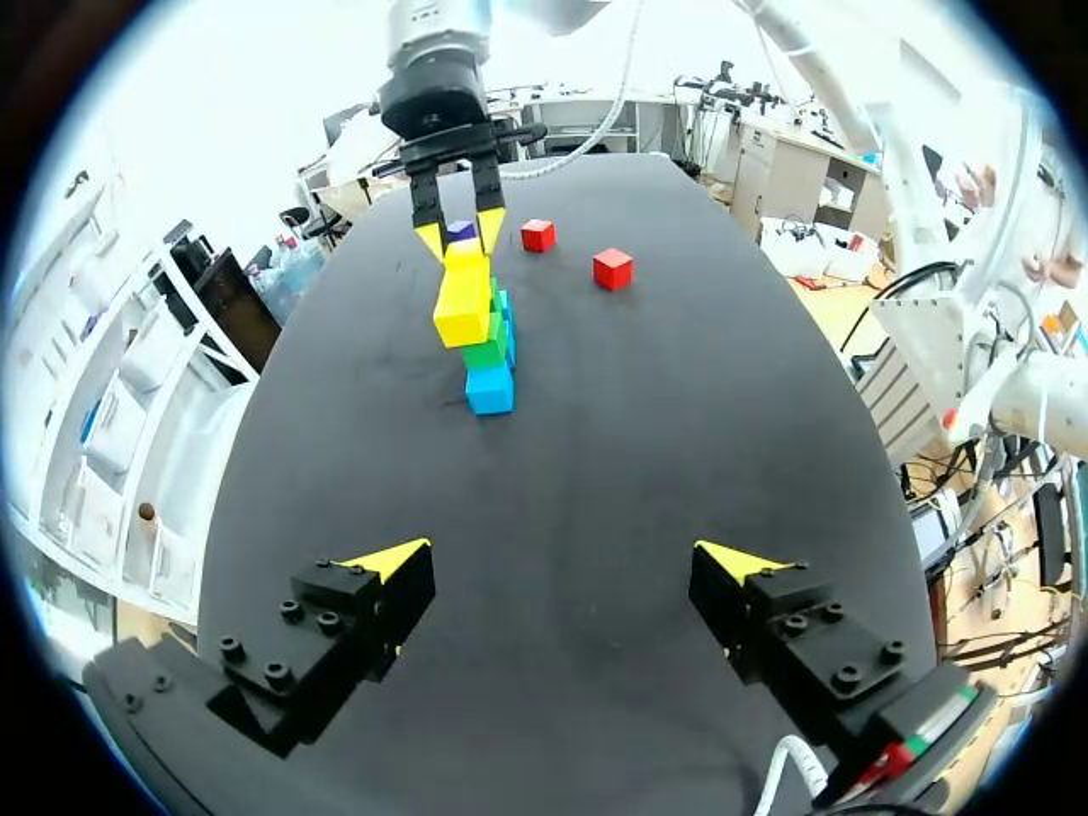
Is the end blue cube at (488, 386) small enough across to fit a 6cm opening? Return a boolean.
True
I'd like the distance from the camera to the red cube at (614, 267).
33.5cm
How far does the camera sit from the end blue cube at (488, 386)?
26.1cm
